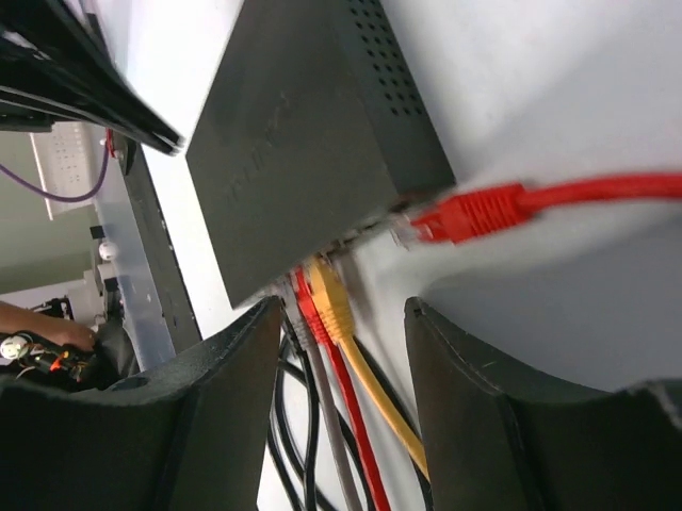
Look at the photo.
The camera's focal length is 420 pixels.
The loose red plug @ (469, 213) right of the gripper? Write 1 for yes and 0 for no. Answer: 1
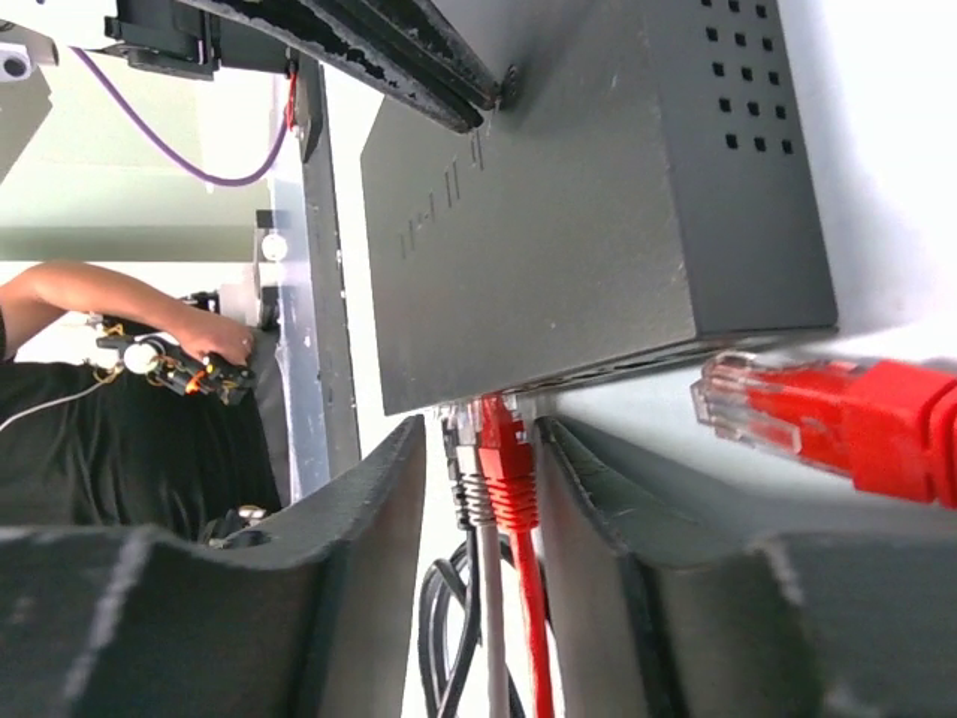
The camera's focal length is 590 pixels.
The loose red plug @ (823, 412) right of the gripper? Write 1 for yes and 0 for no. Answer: 1
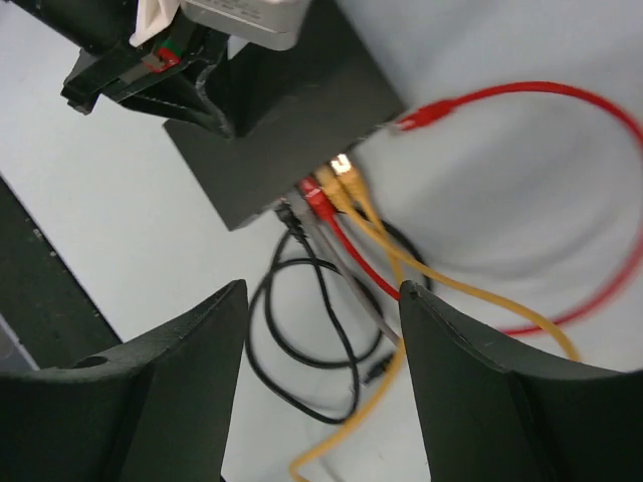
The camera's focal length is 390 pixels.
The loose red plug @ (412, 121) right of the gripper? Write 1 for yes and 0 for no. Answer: 1
